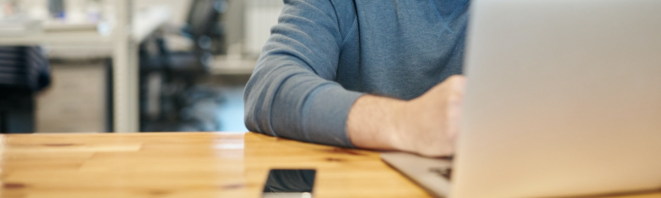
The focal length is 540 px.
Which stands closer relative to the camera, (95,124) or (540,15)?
(540,15)

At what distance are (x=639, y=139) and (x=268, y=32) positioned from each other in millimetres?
5073

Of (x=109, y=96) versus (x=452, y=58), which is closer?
(x=452, y=58)

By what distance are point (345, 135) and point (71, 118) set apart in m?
2.75

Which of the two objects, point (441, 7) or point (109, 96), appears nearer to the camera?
point (441, 7)

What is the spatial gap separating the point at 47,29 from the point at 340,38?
169cm

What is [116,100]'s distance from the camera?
7.50 ft

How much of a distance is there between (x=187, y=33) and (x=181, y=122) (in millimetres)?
617

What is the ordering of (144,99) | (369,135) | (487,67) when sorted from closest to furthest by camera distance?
(487,67) → (369,135) → (144,99)

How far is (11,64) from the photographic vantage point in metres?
2.22

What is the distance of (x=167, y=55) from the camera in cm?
333

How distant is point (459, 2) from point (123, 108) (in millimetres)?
1655

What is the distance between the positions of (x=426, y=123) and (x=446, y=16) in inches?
20.1

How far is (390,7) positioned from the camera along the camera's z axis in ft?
3.43

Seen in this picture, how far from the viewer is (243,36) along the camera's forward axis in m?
5.35

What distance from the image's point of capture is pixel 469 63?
392 millimetres

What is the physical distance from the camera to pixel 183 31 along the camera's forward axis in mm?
3715

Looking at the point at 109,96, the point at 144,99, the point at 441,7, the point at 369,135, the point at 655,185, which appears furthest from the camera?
the point at 144,99

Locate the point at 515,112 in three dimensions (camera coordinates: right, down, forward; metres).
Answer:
(0.14, 0.01, 0.40)

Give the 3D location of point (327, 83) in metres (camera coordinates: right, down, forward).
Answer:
(0.00, -0.02, 0.73)

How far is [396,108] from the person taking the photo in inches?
25.2

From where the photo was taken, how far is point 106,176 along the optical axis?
572 millimetres

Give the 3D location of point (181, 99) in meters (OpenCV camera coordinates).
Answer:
(-1.06, 0.00, 3.83)
